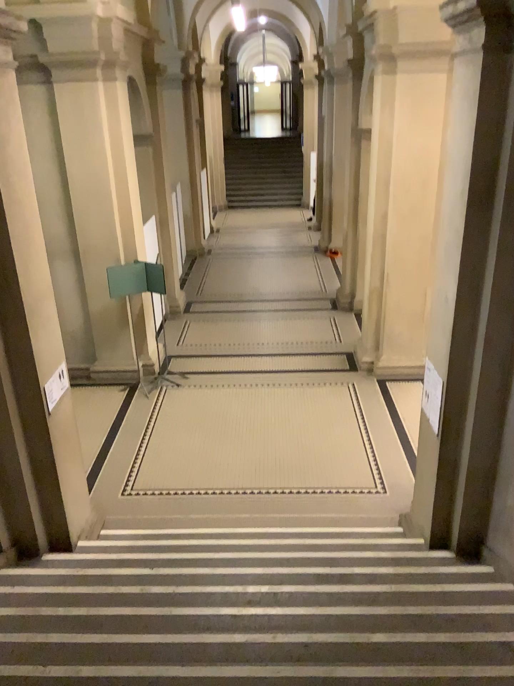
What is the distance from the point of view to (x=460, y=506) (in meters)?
4.12

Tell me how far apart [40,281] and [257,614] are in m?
2.64

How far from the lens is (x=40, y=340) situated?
4.18 m

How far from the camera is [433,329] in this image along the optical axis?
4312mm

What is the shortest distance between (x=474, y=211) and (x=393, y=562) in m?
2.54

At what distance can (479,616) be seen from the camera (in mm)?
3195

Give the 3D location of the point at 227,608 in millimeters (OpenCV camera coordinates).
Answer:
(-170, 1633, 3410)

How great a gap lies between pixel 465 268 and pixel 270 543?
2.66 metres

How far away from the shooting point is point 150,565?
4.18 meters

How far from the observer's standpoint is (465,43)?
3354 mm

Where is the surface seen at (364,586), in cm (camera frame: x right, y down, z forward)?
(70, 163, 369)

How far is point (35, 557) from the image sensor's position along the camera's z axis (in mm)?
4367

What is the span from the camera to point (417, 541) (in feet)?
15.1

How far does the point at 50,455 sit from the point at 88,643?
1.70m

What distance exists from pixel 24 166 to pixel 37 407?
67.0 inches

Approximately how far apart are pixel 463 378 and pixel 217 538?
244cm

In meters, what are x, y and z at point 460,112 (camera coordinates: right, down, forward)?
(1.26, -1.37, 3.49)

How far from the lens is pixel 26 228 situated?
3.85m
